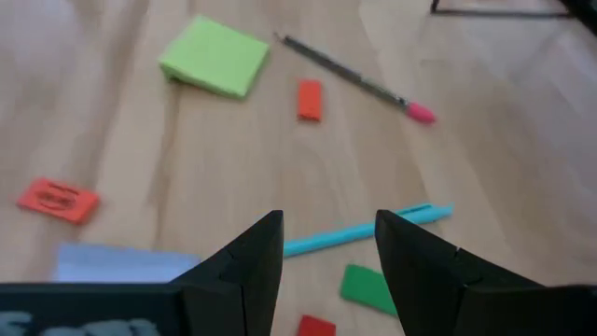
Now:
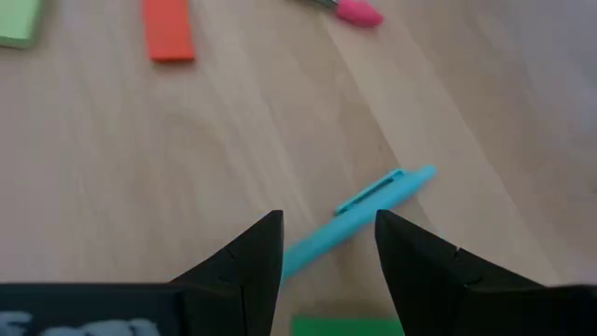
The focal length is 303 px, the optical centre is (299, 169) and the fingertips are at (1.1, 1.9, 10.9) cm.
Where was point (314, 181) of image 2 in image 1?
[375, 199]
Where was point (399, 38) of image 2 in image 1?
[446, 133]
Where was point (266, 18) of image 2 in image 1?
[365, 107]
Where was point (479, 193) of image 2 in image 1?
[485, 232]
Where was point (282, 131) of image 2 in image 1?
[361, 168]
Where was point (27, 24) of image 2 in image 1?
[245, 87]
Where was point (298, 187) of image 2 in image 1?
[365, 200]
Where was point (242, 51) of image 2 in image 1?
[347, 122]
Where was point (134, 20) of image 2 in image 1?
[292, 95]
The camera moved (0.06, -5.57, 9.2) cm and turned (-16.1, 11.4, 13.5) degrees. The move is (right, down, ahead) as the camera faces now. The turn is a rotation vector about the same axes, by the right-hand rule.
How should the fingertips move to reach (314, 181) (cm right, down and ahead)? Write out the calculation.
Same point in image 1: (375, 199)
Lens distortion: small
With the camera's turn undone = (375, 199) rotated by (16.1, -11.4, -13.5) degrees = (309, 103)
Parallax in y = 103 − 181 = -78 px
Pixels from centre = 103 − 169 = -66 px
Depth = (focal length × move down − pixels from centre × move ahead) ÷ parallax = (303 × (-5.57) − (-66) × 9.2) ÷ (-78) = (-1687.71 − (-607.2)) ÷ (-78) = -1080.51 ÷ (-78) = 13.9 cm
Right of the camera = (x − centre x) × depth ÷ focal length = (314 − 299) × 13.9 ÷ 303 = 0.7 cm
Down from the camera = (y − centre y) × depth ÷ focal length = (181 − 169) × 13.9 ÷ 303 = 0.6 cm
Offset = (right, down, depth) − fingertips = (0.7, 0.6, 13.9) − (1.1, 1.9, 10.9) = (-0.4, -1.3, 3.0) cm
Between the fingers? no
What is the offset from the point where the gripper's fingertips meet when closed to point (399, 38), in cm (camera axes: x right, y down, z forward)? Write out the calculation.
Same point in image 1: (446, 133)
Lens distortion: small
With the camera's turn undone = (446, 133) rotated by (16.1, -11.4, -13.5) degrees = (364, 20)
Parallax in x = 364 − 399 = -35 px
Pixels from centre = 364 − 299 = 65 px
Depth = (focal length × move right − pixels from centre × move ahead) ÷ parallax = (303 × 0.06 − 65 × 9.2) ÷ (-35) = (18.18 − 598) ÷ (-35) = -579.82 ÷ (-35) = 16.6 cm
Right of the camera = (x − centre x) × depth ÷ focal length = (399 − 299) × 16.6 ÷ 303 = 5.5 cm
Down from the camera = (y − centre y) × depth ÷ focal length = (38 − 169) × 16.6 ÷ 303 = -7.2 cm
Offset = (right, down, depth) − fingertips = (5.5, -7.2, 16.6) − (1.1, 1.9, 10.9) = (4.4, -9.1, 5.7) cm
Between the fingers? no
